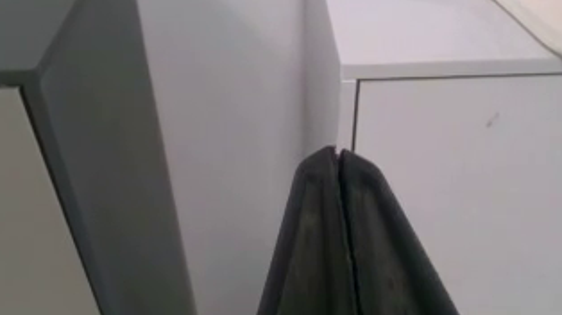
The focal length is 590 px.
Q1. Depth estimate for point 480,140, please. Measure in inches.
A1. Its depth is about 14.0 inches.

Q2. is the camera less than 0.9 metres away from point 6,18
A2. yes

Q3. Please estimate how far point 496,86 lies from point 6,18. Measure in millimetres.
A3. Somewhere around 301 millimetres.

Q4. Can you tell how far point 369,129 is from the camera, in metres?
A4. It's 0.348 metres away.

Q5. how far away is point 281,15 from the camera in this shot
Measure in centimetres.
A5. I'd estimate 56.5 centimetres.

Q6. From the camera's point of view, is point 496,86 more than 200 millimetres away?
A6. yes

